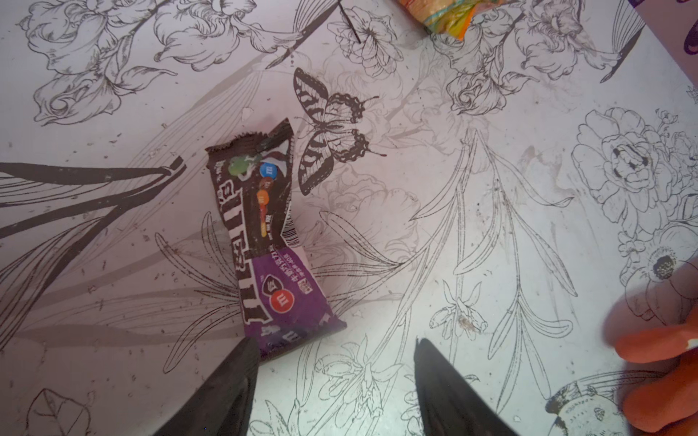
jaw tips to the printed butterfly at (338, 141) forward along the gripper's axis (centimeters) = 11.4
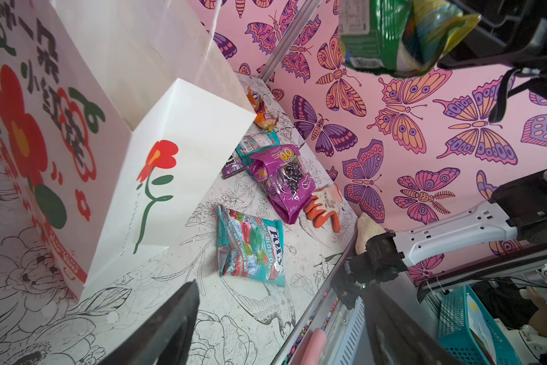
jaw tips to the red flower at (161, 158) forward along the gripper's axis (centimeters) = 8.5
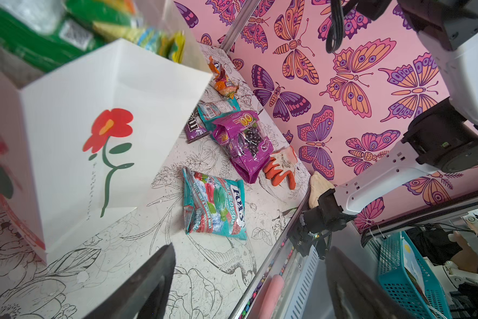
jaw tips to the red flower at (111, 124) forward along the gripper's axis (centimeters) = 6.1
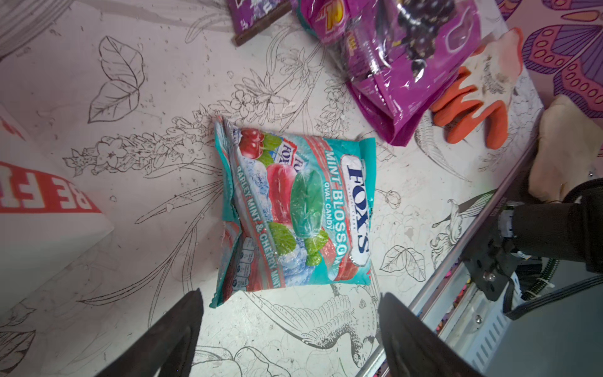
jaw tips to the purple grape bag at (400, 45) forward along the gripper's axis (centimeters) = 16.0
